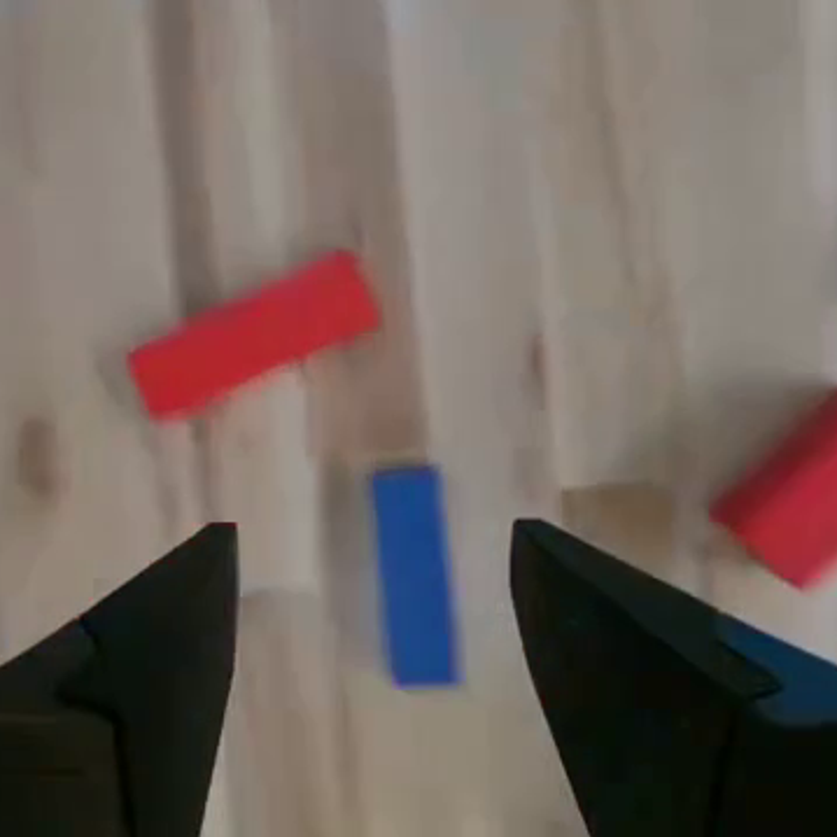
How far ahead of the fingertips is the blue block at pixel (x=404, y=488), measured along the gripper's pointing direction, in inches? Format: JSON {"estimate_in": 5.6}
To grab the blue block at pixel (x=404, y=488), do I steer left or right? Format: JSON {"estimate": "right"}
